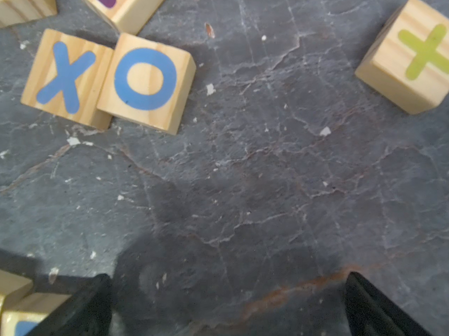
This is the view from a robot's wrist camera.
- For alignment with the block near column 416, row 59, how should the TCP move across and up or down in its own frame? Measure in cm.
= right by 7.0, then up by 7.9
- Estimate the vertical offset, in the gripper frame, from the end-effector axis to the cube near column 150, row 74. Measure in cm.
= up by 7.4
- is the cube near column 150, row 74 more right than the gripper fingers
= No
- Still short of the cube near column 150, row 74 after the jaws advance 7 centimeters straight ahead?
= No
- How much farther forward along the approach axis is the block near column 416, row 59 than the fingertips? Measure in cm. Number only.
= 3.3
